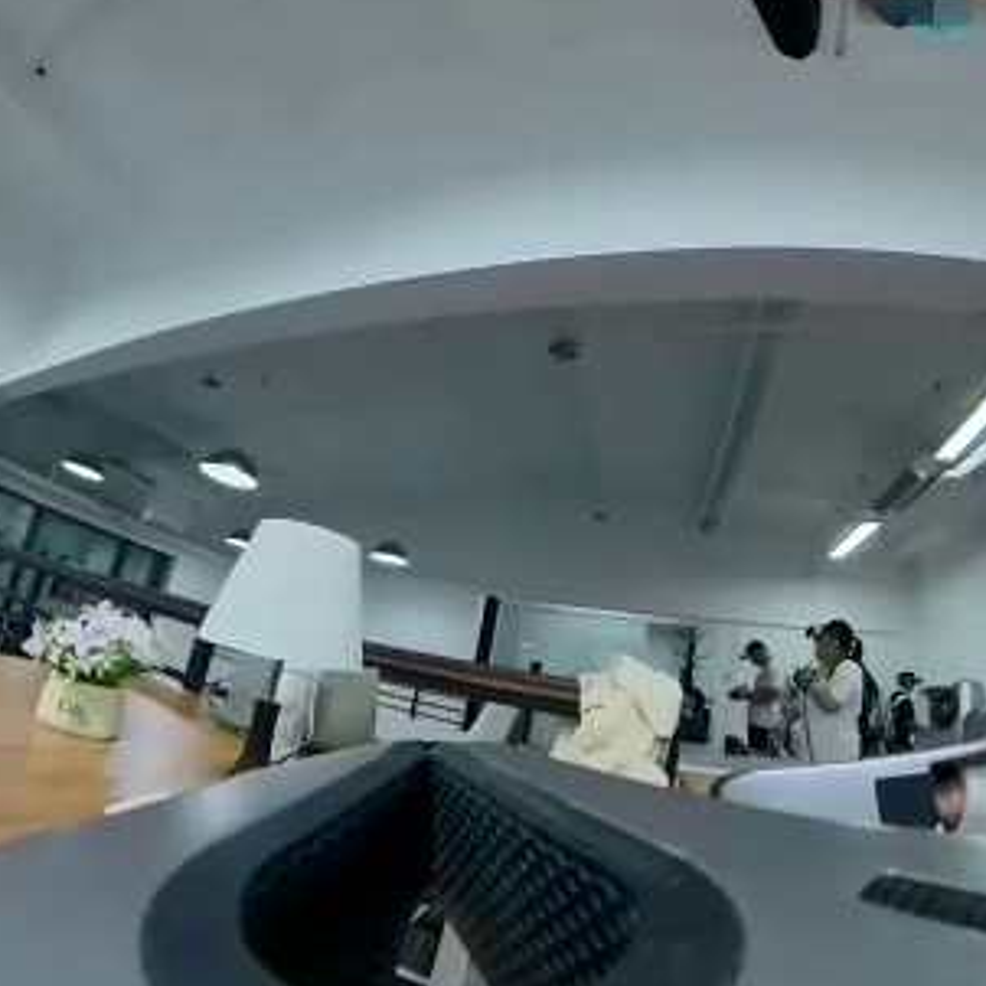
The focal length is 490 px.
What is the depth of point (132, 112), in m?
2.31
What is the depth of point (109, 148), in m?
2.56
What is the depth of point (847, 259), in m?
1.04
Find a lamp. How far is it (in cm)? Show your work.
Pixel: (288, 605)
Opposite edges: (213, 646), (360, 646)
Size in the image = 360 - 213 = 147 px
Physical size ≈ 17.3 cm
Distance = focal length · physical size / size in the image = 490 · 17.3 / 147 = 57.7 cm
